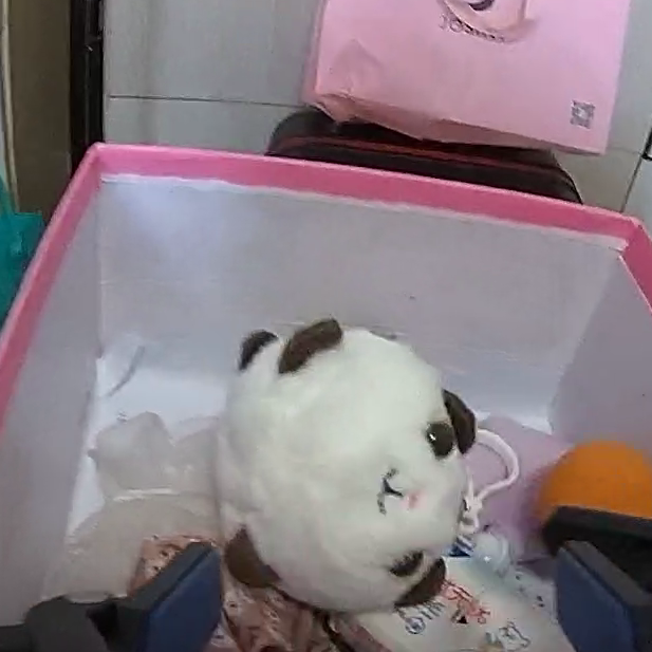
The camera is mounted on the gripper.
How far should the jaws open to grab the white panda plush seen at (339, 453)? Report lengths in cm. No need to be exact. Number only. 7
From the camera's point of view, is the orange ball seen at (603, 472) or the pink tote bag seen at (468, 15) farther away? pink tote bag
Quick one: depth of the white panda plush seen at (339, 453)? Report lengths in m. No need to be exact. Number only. 0.19
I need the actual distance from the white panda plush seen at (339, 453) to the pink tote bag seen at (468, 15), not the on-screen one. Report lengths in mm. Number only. 674
